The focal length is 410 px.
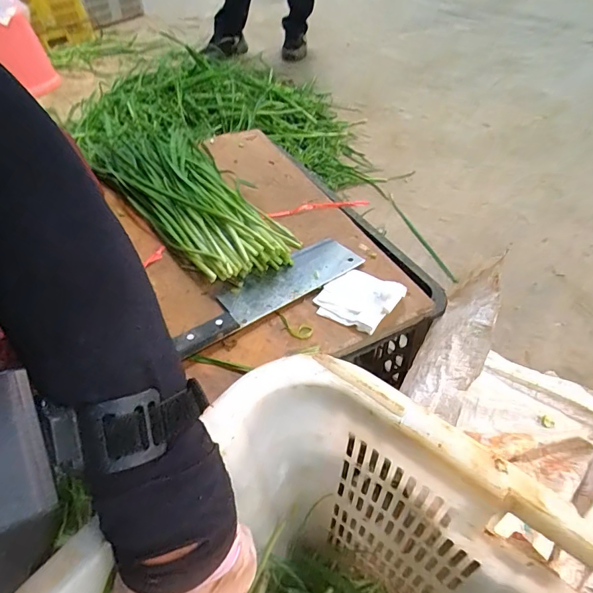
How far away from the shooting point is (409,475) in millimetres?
315

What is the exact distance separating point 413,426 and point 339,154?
1.012 metres

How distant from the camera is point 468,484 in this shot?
0.864 ft

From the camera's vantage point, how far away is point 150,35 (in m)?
1.891

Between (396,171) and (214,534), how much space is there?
106.5 centimetres

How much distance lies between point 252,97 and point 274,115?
99mm

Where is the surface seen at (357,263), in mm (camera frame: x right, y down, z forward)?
(73, -40, 496)

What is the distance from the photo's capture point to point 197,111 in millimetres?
1097

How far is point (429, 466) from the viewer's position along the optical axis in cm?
28.2

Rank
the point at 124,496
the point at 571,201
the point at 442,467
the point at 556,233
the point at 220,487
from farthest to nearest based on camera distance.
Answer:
the point at 571,201 → the point at 556,233 → the point at 442,467 → the point at 220,487 → the point at 124,496

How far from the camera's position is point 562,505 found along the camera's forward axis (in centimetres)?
24.6

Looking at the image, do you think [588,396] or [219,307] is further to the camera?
[588,396]

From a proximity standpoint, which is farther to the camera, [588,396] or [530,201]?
[530,201]

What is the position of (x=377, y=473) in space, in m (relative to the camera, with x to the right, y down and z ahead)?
(0.068, 0.149, 0.350)

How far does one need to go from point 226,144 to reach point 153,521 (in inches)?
25.16

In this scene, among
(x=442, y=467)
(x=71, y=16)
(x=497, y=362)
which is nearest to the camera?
(x=442, y=467)

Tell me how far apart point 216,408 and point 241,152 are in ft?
1.697

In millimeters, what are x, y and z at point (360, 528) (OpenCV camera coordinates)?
(66, 241, 430)

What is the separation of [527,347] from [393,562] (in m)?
0.496

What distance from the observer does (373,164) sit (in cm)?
121.0

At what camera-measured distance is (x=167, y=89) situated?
3.704 feet

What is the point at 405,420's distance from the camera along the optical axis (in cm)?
28.3

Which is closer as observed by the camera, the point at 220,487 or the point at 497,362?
the point at 220,487
